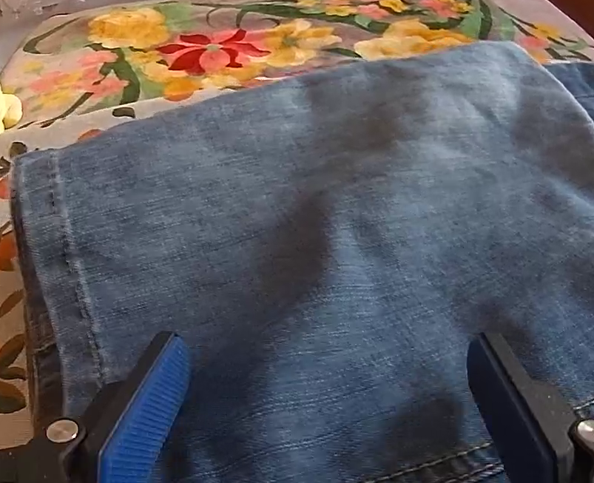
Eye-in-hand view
Operator: Camera-to-spot at (396, 197) range in centimetres? Number only.
Robot: 14.4
Operator: Check whether the spot at (314, 338) lies at a greater depth than the spot at (433, 130). Write 1 for yes and 0 for no.
Robot: 0
Operator: How much deeper does the spot at (6, 276) sit in the image than the spot at (568, 224) in centimetres? Number only.
Robot: 5.5
